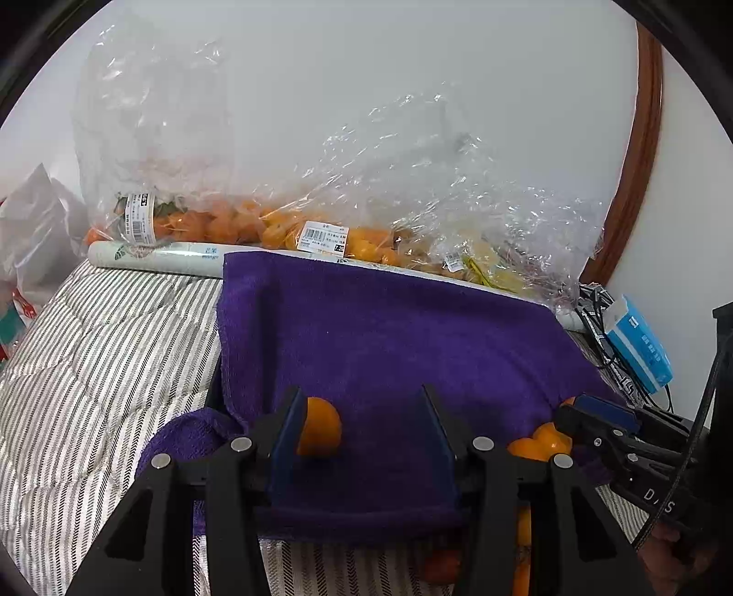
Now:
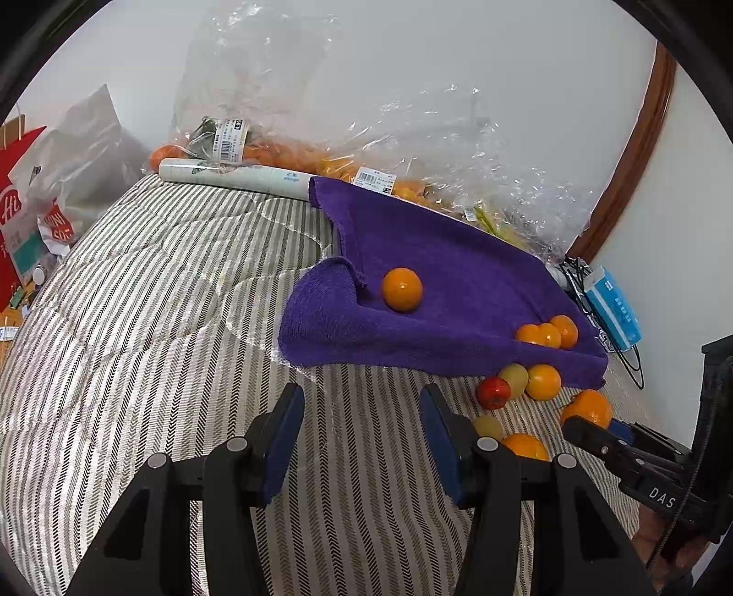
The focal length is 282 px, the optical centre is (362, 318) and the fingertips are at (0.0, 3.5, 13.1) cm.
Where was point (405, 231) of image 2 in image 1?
[354, 308]
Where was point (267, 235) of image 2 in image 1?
[172, 341]
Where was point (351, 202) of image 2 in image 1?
[270, 285]
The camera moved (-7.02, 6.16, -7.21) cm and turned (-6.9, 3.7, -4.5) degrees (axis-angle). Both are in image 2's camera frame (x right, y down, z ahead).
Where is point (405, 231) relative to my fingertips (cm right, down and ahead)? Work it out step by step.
In image 1: (354, 308)
Lens distortion: small
Corrected for the turn = (354, 308) rotated by (6.9, -3.7, 4.5) degrees = (338, 272)
Parallax in x = 338 - 405 = -67 px
Pixels from centre = 338 - 362 = -24 px
Depth = (focal length * move right - pixels from centre * move ahead) / parallax = (282 * (-7.02) - (-24) * (-7.21)) / (-67) = (-1979.64 - 173.04) / (-67) = -2152.68 / (-67) = 32.1 cm
Right of the camera ~ 5.1 cm
Down from the camera ~ -10.3 cm
From the fingertips = (right, down, depth) - fingertips = (5.1, -10.3, 32.1) - (0.0, 3.5, 13.1) = (5.1, -13.8, 19.0) cm
Would closing now pinch that exact spot? no
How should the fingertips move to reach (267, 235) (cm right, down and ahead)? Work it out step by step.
In image 1: (172, 341)
Lens distortion: too large to triangulate
Depth ~ 24.2 cm
Right of the camera ~ -8.7 cm
Down from the camera ~ -7.6 cm
From the fingertips = (right, down, depth) - fingertips = (-8.7, -7.6, 24.2) - (0.0, 3.5, 13.1) = (-8.7, -11.1, 11.1) cm
Would closing now pinch that exact spot? no
